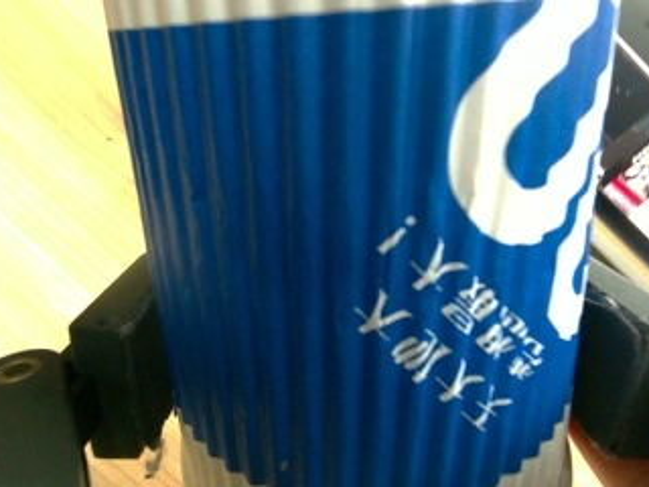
**Question:** the depth at pixel (641, 315)? Round it.
**Answer:** 6 centimeters

**Question:** How far apart are pixel (189, 457) and pixel (102, 252) in real space, point to point? Round it.
**Answer:** 12 centimeters

**Question:** Of pixel (102, 252) and pixel (327, 455), which one is farther from the camera?
**Answer:** Pixel (102, 252)

